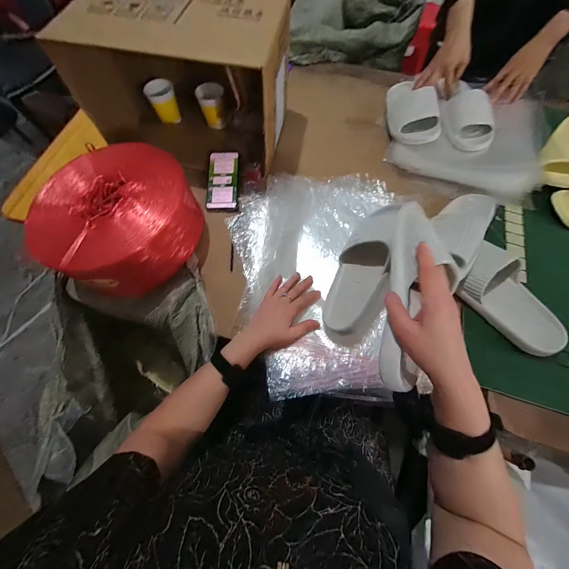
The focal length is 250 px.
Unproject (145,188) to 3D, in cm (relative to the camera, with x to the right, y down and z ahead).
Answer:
(-25.8, -17.8, 45.6)

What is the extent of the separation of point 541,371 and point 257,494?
0.566 meters

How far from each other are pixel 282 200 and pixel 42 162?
2.234 ft

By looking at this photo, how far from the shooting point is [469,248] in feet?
1.501

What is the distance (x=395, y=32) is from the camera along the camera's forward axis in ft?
2.825

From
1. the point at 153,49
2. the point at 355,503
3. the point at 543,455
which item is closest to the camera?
the point at 355,503

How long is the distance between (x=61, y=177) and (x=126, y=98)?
36.7 cm

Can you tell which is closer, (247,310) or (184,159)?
(247,310)

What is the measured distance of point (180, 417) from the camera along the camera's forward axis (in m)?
0.361

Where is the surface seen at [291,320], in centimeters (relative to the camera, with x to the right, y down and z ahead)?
(1.3, 6.7, 46.1)

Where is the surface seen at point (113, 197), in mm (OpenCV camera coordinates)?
(-316, -161, 455)

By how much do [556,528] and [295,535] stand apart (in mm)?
770

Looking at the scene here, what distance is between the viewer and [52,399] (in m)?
0.456

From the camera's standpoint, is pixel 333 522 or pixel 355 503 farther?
pixel 355 503

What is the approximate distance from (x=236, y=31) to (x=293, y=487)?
2.363ft

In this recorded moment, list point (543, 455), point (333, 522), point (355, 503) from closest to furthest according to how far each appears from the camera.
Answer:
point (333, 522)
point (355, 503)
point (543, 455)

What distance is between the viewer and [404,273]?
13.25 inches

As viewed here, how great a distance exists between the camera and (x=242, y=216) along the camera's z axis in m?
0.563

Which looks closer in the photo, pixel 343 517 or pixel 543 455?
pixel 343 517

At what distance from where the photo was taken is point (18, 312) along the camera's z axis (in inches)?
45.74

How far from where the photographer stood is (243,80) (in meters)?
0.495

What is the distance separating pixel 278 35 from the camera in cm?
46.5

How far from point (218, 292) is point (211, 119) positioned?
48.4 centimetres
